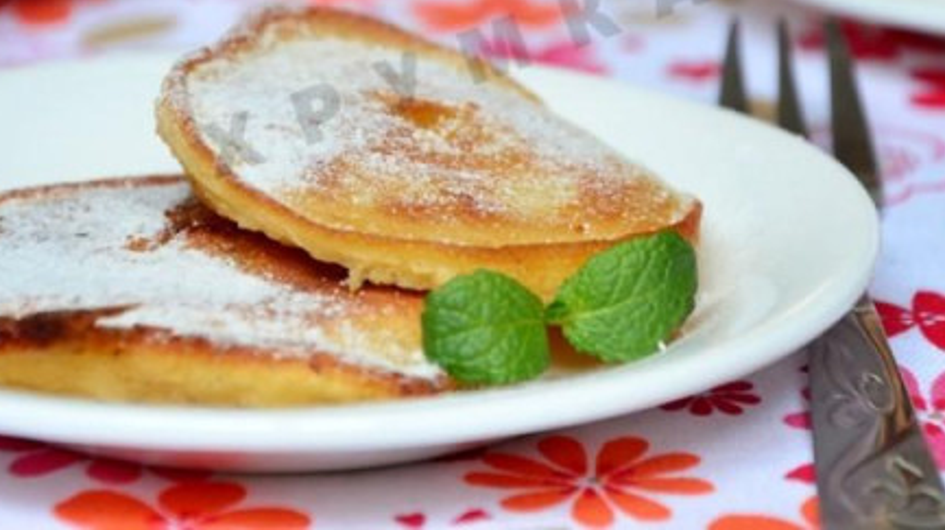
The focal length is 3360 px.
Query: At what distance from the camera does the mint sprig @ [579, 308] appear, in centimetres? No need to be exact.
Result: 55
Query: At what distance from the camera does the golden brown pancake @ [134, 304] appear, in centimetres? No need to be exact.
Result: 54
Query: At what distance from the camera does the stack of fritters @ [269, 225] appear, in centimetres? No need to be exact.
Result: 55
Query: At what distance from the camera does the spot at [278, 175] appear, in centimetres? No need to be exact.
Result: 56
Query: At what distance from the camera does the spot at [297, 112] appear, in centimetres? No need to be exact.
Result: 59
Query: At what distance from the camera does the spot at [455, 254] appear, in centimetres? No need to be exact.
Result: 55
